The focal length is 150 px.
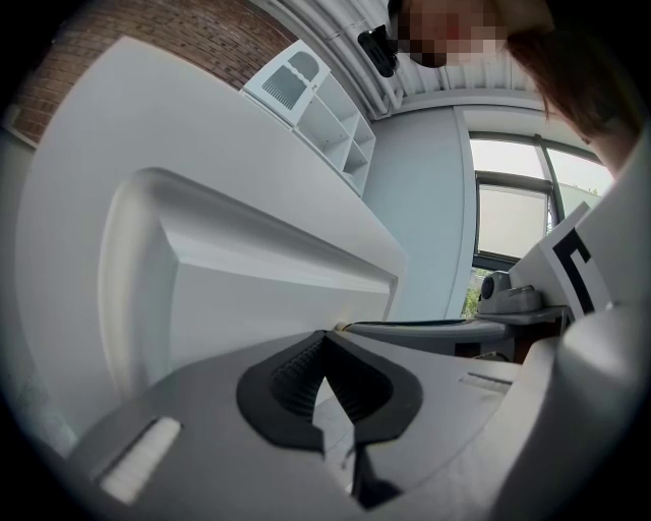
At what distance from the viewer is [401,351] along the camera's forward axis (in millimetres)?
70

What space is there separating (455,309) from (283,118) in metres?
1.498

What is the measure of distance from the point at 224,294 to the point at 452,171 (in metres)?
1.674

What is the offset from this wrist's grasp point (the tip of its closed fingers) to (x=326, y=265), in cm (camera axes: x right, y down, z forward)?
(-0.8, -4.8, 1.6)

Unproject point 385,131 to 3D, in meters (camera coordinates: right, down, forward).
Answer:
(0.728, -1.565, 1.513)

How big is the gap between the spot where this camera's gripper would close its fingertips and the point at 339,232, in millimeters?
75

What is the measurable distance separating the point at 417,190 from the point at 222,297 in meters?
1.522

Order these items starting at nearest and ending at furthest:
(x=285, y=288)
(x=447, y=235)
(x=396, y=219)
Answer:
(x=285, y=288) < (x=447, y=235) < (x=396, y=219)

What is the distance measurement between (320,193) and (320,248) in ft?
0.136

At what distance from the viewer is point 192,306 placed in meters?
0.064

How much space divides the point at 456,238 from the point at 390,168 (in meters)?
0.941

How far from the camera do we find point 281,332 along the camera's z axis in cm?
10.1

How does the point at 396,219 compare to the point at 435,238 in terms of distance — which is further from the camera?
the point at 396,219

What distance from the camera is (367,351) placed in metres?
0.074

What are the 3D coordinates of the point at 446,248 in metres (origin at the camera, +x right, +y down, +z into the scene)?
(0.884, -0.071, 0.966)

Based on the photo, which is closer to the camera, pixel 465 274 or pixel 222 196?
pixel 222 196

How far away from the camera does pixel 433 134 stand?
1142 millimetres

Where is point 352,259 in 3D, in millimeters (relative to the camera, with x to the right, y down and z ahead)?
(24, 1, 140)

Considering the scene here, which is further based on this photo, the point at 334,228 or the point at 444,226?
the point at 444,226

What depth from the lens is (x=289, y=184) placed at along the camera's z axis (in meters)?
0.090

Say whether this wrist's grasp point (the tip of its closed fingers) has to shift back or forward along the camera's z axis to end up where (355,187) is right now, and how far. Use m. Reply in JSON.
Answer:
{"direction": "forward", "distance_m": 0.951}

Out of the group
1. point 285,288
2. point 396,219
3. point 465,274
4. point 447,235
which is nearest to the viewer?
point 285,288

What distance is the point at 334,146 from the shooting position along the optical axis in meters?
0.997

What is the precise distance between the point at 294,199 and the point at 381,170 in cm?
170.1

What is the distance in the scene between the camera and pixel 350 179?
43.47 inches

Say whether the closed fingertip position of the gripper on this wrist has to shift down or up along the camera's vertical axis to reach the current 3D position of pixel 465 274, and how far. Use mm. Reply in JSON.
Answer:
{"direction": "down", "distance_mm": 56}

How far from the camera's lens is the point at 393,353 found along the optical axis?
0.225 feet
